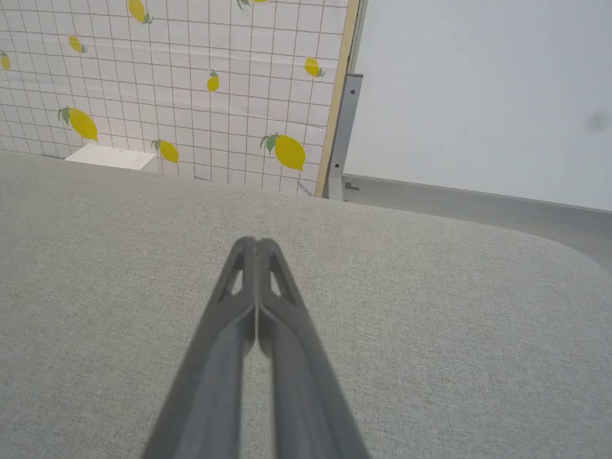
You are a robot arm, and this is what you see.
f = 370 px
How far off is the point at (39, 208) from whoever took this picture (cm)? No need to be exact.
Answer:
35 cm
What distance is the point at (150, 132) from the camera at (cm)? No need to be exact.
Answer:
92 cm
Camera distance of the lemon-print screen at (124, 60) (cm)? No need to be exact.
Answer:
81 cm
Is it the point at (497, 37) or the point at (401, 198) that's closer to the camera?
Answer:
The point at (497, 37)
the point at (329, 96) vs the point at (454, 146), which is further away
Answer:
The point at (454, 146)
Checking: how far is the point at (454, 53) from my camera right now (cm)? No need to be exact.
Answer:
96 cm
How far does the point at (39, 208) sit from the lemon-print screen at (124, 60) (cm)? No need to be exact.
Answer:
63 cm
